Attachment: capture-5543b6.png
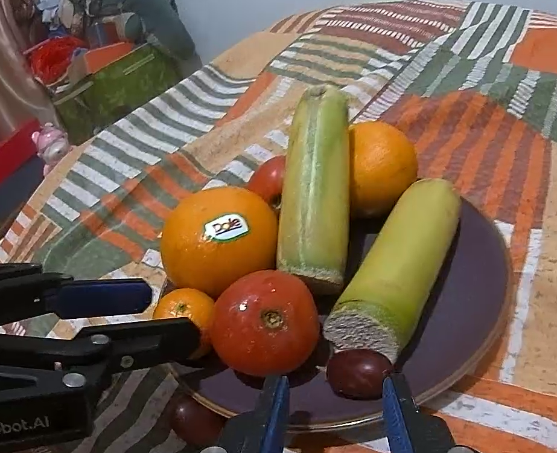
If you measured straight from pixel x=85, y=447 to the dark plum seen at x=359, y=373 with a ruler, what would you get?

149 mm

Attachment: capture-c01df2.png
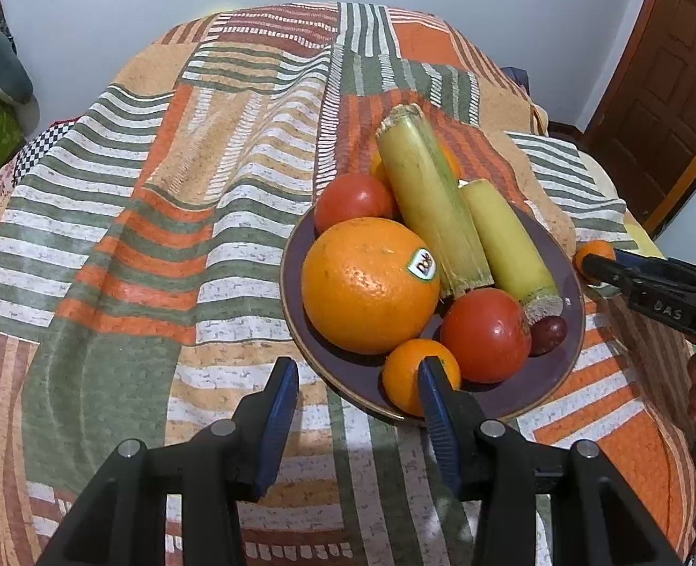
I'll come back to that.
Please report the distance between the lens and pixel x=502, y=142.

310 mm

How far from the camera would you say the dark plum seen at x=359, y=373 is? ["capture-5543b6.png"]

129 mm

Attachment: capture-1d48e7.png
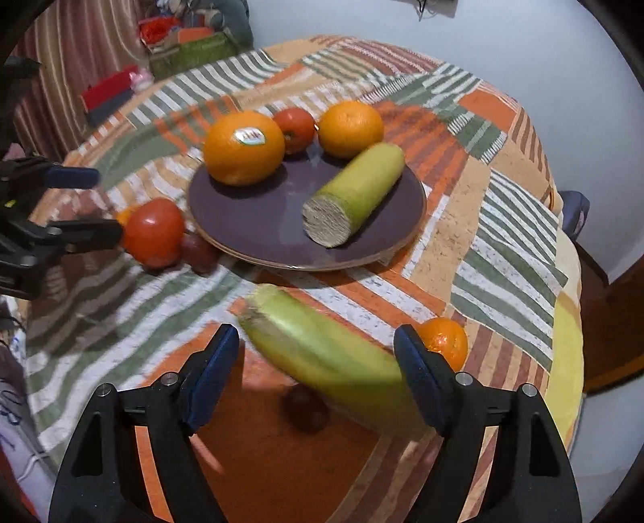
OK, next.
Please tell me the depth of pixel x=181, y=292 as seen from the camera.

140 mm

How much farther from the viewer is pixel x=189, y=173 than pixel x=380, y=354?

98 mm

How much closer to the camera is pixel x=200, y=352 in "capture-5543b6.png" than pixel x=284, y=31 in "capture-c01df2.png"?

218 mm

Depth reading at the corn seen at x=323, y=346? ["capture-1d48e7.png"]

102 mm

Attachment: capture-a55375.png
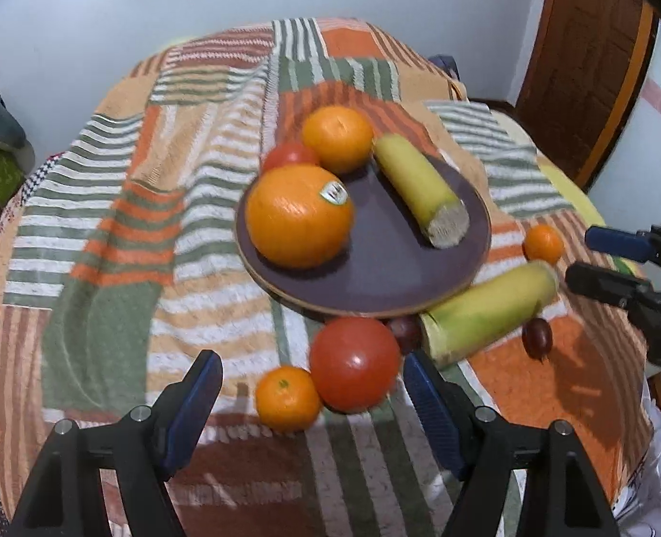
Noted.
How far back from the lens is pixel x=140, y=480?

43 mm

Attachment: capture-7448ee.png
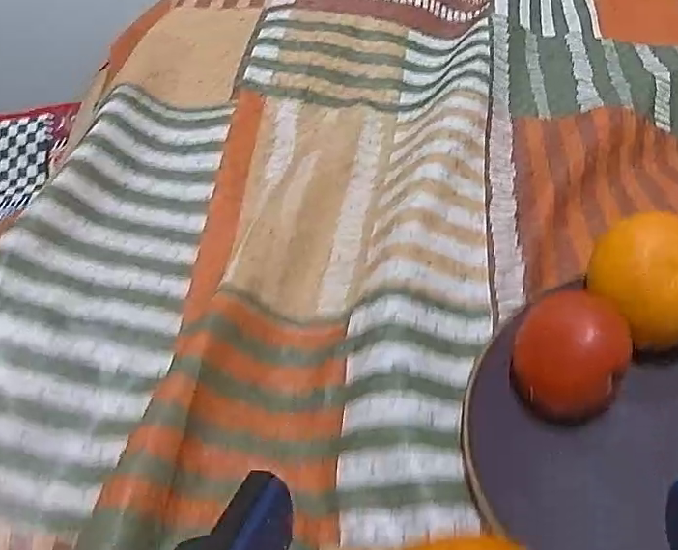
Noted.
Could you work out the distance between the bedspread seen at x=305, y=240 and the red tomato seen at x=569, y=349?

160 mm

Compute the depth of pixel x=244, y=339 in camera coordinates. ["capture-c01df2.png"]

167 mm

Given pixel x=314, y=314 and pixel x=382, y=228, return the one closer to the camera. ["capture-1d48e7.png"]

Pixel x=314, y=314

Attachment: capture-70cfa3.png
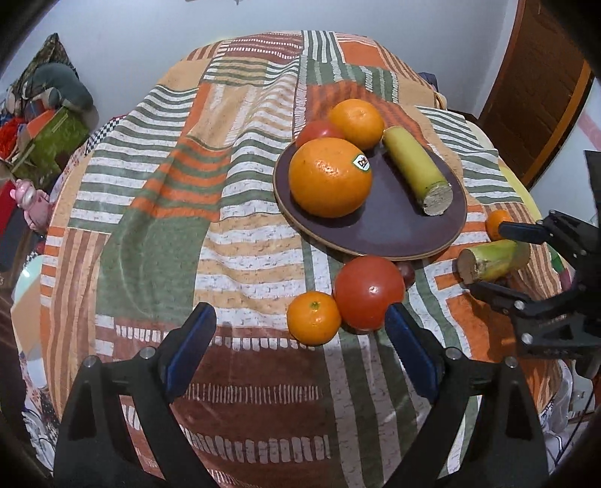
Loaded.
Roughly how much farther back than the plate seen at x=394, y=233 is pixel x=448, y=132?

104 mm

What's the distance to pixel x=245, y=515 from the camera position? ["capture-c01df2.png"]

113 mm

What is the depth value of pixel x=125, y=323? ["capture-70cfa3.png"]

136 mm

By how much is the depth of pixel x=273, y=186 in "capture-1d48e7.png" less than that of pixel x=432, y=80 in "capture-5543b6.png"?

172 mm

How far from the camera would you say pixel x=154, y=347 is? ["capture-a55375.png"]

151 mm

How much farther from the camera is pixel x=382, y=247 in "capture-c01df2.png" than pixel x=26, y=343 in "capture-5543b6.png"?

43 mm

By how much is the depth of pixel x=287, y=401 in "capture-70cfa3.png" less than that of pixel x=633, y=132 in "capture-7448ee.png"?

251 mm

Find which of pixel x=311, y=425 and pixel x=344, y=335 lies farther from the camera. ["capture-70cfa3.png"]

Pixel x=344, y=335

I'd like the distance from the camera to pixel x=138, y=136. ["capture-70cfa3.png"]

241 mm

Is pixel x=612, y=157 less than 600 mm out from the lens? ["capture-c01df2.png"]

No

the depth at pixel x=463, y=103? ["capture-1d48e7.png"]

327 mm

